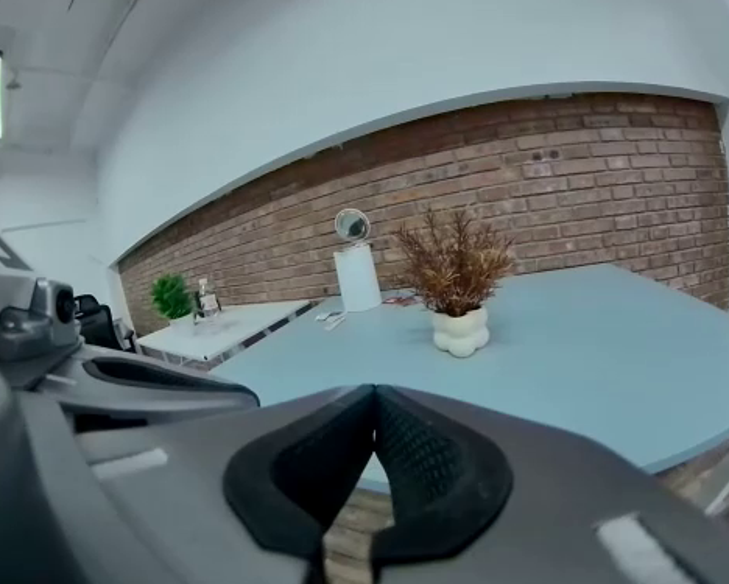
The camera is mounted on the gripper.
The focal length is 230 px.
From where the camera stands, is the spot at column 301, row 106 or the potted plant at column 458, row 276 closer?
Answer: the potted plant at column 458, row 276
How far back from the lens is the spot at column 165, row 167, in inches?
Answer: ~46in
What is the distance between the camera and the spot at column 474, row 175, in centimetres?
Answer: ~76cm
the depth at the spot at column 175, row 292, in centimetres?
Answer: ~80cm
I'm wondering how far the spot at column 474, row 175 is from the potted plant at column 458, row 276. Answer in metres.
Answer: ~0.63m
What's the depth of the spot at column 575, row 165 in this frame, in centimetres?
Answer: ~60cm
